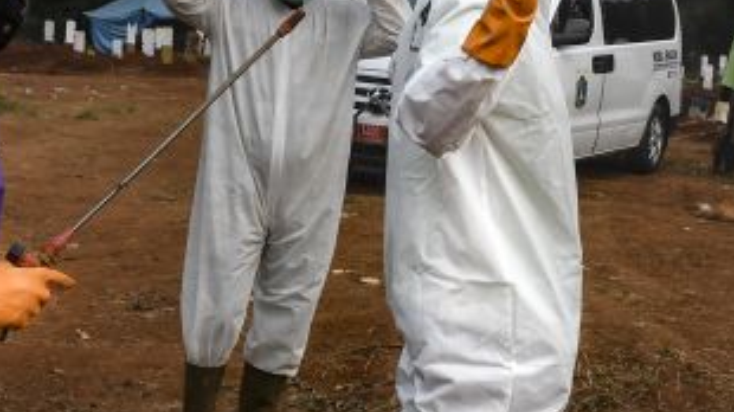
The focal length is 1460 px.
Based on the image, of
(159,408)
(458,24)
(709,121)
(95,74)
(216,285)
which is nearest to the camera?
(458,24)

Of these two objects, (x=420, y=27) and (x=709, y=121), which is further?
(x=709, y=121)

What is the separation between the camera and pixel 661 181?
45.7ft

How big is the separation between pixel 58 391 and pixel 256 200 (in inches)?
68.2

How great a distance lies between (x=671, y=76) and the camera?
1399 centimetres

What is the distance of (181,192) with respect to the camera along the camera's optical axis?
37.2 ft

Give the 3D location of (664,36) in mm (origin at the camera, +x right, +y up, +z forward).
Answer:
(2788, 1589, 13725)

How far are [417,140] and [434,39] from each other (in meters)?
0.25

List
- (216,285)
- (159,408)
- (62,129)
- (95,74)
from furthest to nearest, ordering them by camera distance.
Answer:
(95,74), (62,129), (159,408), (216,285)

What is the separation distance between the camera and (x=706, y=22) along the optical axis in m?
32.0

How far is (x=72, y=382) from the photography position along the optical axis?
241 inches

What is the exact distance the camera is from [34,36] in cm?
3661

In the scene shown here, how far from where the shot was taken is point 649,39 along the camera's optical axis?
43.8ft

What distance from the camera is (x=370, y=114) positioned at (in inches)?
423

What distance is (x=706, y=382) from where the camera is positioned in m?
6.08

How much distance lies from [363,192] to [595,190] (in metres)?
2.55

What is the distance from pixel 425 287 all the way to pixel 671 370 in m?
3.41

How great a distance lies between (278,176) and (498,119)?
6.04 feet

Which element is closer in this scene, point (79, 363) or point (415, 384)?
point (415, 384)

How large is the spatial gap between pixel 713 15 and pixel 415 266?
30.1 metres

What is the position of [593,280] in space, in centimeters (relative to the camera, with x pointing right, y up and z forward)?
(131, -43, 846)

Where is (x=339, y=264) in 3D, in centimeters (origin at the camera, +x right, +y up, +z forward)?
(-16, -34, 850)

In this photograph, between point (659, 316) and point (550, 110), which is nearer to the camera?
point (550, 110)
